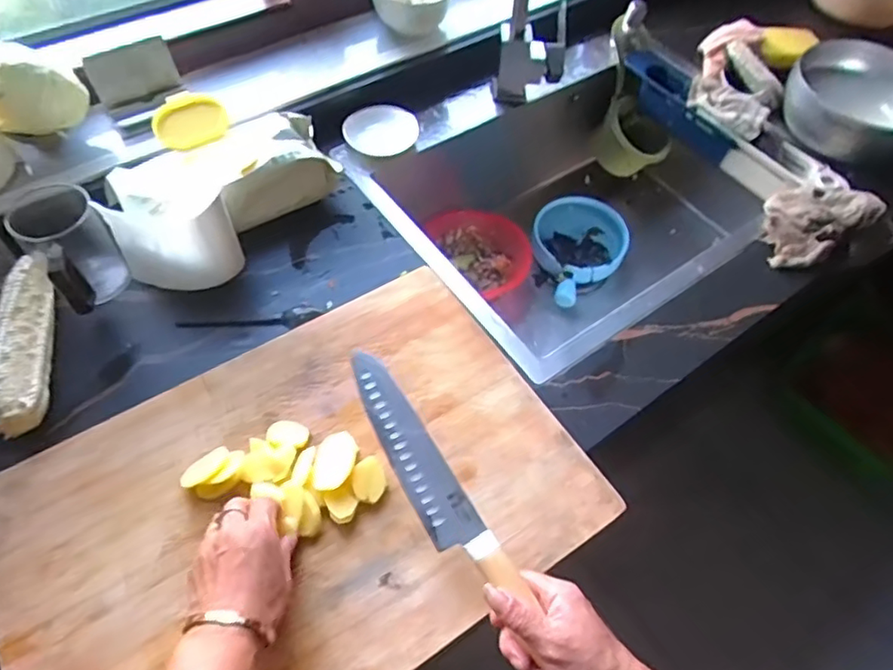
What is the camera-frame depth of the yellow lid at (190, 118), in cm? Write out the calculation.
Opposite edges: (151, 121), (229, 121)
True span across the line of sight ≈ 9.4 cm
Span in pixels = 229 - 151 = 78 px
Focal length ≈ 600 px
Distance from the camera = focal length × true span / span in pixels = 600 × 9.4 / 78 = 72.3 cm
